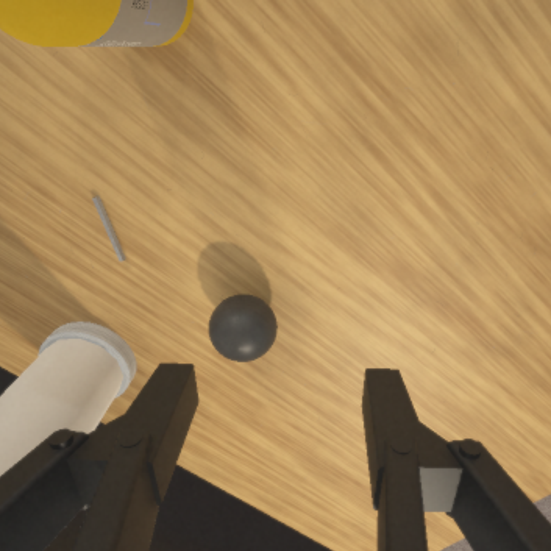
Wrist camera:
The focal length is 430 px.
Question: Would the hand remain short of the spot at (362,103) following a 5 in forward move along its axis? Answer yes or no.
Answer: yes

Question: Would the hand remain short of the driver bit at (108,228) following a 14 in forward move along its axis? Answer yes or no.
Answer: no

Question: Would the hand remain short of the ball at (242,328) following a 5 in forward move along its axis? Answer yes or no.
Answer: yes

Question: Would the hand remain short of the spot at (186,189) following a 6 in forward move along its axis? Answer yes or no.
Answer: yes

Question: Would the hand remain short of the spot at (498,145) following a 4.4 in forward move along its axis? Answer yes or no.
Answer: yes

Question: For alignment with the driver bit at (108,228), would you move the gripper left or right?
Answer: left

